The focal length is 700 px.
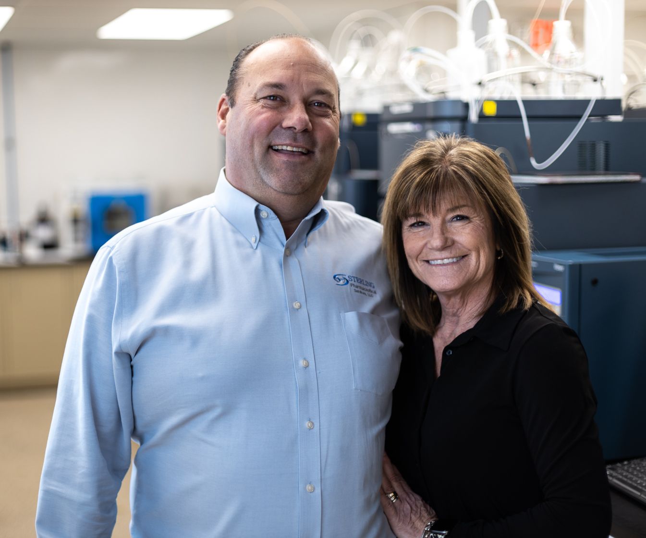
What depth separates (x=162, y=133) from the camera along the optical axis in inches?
299

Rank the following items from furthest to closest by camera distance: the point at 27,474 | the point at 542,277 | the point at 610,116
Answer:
the point at 27,474
the point at 610,116
the point at 542,277

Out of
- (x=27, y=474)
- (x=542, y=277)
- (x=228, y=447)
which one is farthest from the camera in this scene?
(x=27, y=474)

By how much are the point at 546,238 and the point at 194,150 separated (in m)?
6.34

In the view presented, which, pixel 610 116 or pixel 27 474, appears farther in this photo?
pixel 27 474

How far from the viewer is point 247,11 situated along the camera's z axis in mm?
5137

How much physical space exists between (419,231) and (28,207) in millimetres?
6564

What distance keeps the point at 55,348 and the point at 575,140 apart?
4.16 metres

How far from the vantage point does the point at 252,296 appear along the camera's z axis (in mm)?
1316

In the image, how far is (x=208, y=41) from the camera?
22.7 feet

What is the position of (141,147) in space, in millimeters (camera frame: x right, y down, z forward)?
(-1957, -1316, 7516)

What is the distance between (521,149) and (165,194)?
6.09 metres

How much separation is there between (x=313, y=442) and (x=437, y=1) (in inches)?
193

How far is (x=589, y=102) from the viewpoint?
211cm

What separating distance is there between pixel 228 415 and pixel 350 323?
30 centimetres

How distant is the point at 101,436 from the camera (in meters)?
1.28

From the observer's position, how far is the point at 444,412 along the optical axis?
4.34 ft

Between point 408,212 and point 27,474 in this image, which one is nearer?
point 408,212

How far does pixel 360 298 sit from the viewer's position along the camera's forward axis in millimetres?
1447

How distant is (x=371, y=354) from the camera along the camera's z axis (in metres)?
1.37

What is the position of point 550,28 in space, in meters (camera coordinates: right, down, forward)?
(0.80, -0.85, 2.45)

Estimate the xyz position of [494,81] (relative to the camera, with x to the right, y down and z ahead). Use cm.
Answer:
(58, -63, 233)

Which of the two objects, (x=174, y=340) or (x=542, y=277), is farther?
(x=542, y=277)
